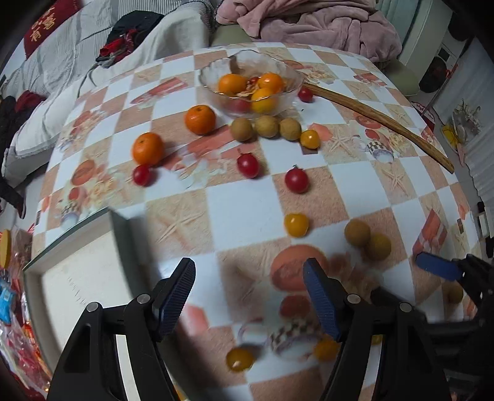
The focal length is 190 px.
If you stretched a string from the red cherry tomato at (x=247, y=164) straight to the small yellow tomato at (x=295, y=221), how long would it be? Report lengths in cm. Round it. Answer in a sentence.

The distance is about 7 cm.

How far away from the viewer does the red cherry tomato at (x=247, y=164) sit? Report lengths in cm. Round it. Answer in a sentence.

The depth is 17 cm.

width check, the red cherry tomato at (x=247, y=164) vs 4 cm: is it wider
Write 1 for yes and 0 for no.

0

